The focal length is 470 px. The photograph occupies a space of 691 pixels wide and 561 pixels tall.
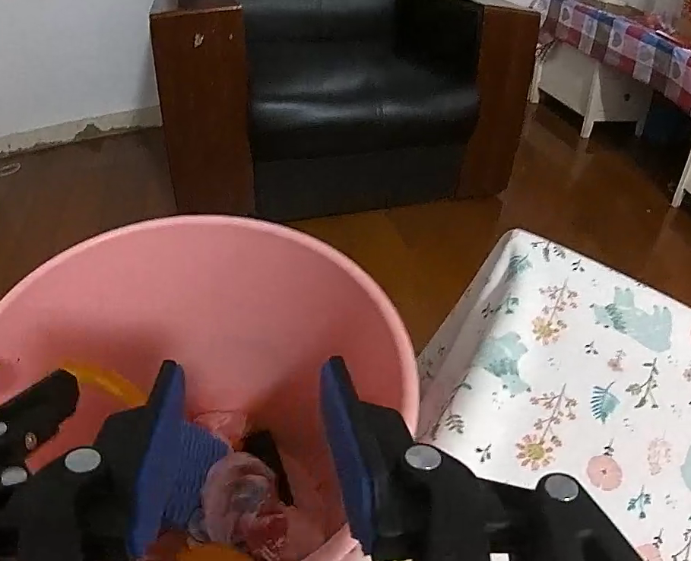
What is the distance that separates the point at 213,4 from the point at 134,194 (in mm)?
635

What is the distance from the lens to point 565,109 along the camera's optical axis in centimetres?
190.0

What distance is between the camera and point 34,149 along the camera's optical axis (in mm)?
1405

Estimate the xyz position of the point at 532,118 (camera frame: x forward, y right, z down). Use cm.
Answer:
(179.8, 82.0, -65.9)

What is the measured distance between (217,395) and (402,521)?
1.034ft

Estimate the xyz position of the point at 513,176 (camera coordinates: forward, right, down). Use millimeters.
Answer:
(1411, 549, -319)

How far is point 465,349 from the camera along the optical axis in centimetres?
27.8

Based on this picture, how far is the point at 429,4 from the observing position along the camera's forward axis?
1.088m

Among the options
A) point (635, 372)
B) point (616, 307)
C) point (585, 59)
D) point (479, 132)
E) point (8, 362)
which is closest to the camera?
point (8, 362)

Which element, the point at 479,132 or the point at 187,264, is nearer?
the point at 187,264

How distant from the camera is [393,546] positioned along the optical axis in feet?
0.222

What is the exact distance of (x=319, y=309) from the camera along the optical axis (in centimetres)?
26.2

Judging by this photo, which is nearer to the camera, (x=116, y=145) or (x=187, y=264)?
(x=187, y=264)

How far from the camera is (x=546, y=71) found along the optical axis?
181.9cm

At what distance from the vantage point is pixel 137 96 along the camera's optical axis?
4.802 feet

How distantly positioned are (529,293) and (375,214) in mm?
922

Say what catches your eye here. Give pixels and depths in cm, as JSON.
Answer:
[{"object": "flowered cloth", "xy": [638, 423], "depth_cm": 22.6}, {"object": "black armchair", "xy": [334, 73], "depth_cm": 102.1}]

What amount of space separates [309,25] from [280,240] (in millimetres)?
1163
